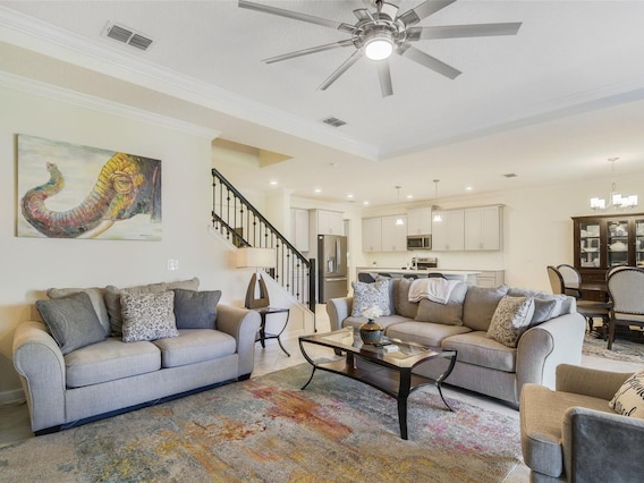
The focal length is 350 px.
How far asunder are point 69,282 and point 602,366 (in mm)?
5556

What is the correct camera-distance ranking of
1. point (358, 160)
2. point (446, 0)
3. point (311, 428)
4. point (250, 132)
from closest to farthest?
point (446, 0) < point (311, 428) < point (250, 132) < point (358, 160)

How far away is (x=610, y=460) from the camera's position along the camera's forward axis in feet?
4.37

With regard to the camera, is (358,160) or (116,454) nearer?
(116,454)

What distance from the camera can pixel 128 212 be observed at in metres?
3.73

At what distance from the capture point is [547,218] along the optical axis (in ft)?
24.0

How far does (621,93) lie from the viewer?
3372 mm

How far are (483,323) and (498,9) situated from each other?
8.83 feet

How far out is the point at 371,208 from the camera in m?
10.5

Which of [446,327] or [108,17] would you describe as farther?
[446,327]

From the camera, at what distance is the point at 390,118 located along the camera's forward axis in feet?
14.1

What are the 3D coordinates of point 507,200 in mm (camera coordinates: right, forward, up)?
(4142, 7897, 924)

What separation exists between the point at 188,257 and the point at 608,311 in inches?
220

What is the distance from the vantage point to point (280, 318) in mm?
5088

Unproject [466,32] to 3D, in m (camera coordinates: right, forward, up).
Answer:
(0.87, 2.12, 1.25)

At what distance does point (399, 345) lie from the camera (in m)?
3.02

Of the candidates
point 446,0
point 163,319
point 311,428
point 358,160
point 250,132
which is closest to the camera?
point 446,0

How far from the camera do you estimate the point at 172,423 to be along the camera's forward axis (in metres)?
2.61

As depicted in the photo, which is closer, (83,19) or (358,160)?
(83,19)

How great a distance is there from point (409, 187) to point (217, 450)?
631 centimetres

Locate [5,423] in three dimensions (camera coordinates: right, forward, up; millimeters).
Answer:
(-2328, 2609, -1337)

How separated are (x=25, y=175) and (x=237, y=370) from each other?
2580 mm

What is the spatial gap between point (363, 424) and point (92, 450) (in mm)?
1785
